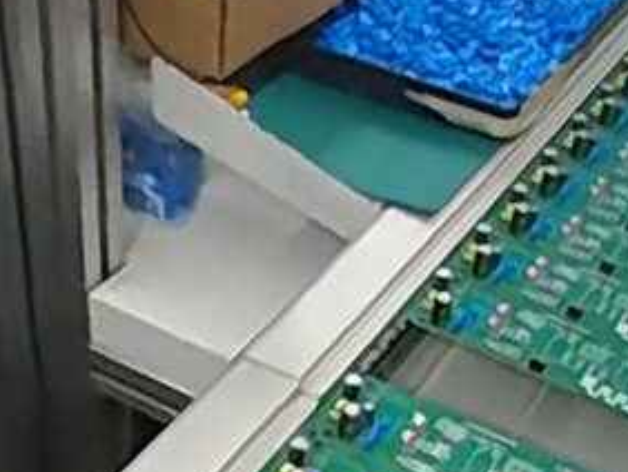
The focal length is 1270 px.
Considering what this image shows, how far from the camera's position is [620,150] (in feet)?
2.605

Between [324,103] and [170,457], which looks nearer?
[170,457]

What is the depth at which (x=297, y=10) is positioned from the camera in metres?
0.789

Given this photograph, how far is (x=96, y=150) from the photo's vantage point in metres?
0.772

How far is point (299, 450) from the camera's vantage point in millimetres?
557

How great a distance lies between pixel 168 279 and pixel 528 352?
0.950 feet

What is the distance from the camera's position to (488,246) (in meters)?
0.687

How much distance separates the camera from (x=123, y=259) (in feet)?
2.786

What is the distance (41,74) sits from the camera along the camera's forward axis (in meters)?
0.759

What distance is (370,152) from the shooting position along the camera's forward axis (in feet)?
2.575

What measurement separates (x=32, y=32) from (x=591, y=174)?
343mm

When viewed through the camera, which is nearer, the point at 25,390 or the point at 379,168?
the point at 379,168

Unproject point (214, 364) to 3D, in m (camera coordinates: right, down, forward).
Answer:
(-0.062, 0.080, 0.790)

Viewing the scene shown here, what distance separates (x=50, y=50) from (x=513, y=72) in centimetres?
29.8

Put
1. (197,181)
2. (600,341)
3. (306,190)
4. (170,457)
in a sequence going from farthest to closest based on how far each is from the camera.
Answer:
(197,181) > (306,190) > (600,341) > (170,457)

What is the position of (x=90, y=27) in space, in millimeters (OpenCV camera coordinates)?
(-128, -119, 728)

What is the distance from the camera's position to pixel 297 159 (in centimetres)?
73.5

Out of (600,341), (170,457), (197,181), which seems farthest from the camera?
(197,181)

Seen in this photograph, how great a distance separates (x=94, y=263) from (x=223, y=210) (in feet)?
0.428

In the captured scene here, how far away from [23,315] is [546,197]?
392 millimetres

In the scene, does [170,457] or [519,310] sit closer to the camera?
[170,457]

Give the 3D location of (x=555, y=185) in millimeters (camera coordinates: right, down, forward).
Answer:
(144, -30, 751)

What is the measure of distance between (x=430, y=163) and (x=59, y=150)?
227mm
